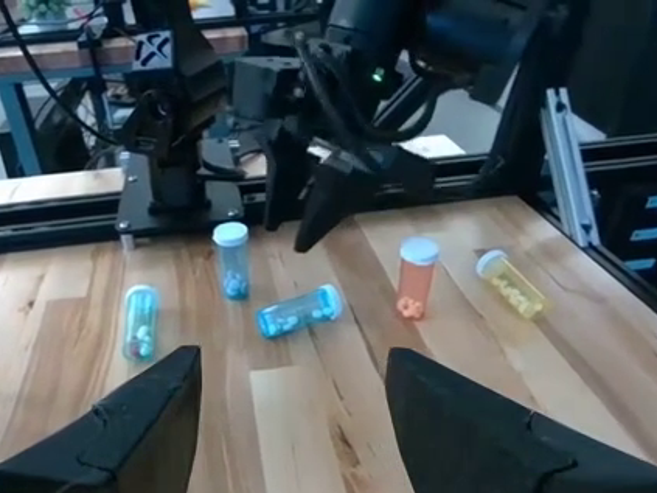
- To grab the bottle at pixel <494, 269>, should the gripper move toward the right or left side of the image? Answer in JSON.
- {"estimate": "right"}
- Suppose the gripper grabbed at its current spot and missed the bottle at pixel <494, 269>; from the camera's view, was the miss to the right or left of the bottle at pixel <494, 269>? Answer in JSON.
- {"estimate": "left"}
